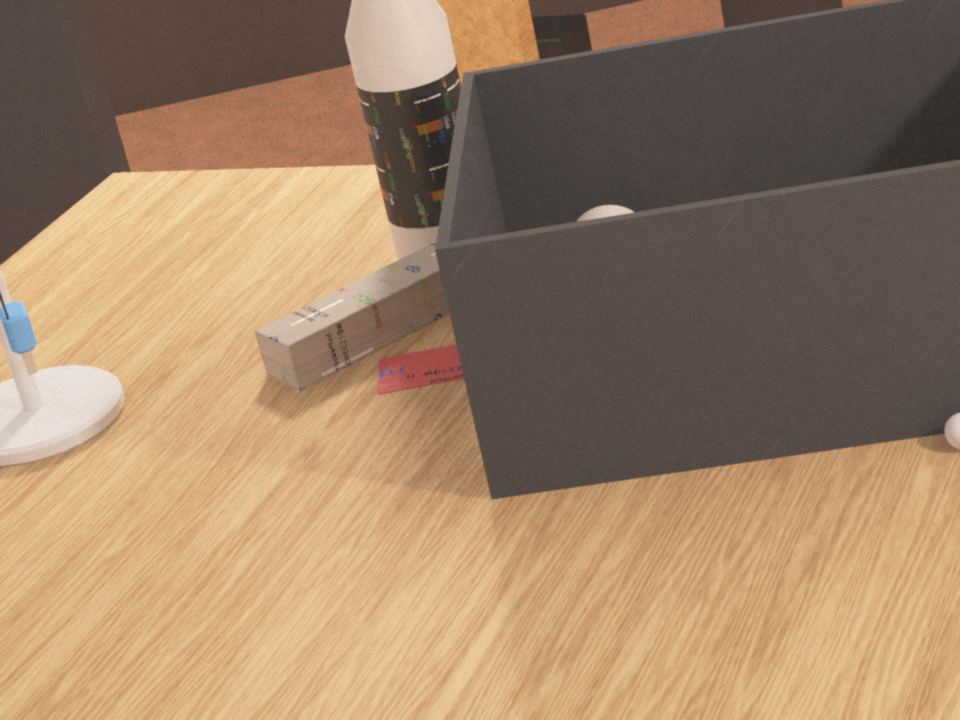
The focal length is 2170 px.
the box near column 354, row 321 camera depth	1.5 metres
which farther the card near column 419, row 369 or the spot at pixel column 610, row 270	the card near column 419, row 369
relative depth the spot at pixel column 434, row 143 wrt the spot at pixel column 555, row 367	0.3 metres
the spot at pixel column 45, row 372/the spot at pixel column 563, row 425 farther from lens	the spot at pixel column 45, row 372
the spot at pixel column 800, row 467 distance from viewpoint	1.3 metres
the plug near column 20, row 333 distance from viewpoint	1.3 metres
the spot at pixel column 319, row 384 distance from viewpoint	1.5 metres
